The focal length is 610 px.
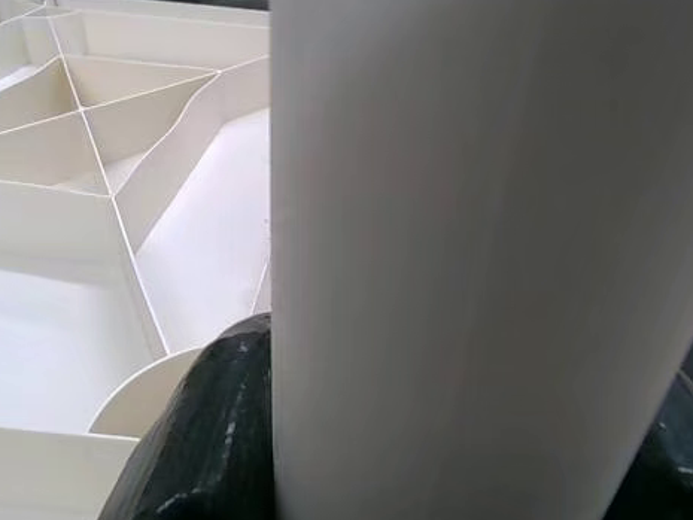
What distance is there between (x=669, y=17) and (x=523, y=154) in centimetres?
1.6

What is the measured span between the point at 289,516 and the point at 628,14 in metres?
0.057

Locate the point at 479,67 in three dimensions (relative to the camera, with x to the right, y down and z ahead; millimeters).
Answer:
(12, -17, 53)

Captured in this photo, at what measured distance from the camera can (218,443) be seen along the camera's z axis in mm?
58

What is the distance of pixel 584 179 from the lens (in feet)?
0.180

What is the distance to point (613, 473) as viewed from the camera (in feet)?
0.190

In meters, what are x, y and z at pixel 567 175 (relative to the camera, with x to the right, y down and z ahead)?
(0.020, -0.008, 0.055)

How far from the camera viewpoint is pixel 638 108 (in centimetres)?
5.2

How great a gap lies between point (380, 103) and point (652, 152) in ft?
0.082

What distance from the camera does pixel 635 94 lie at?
52 mm

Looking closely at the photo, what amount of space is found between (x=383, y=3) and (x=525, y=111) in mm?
16

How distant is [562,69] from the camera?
5.2 cm

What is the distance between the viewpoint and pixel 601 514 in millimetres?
60

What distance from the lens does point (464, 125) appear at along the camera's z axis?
55 mm
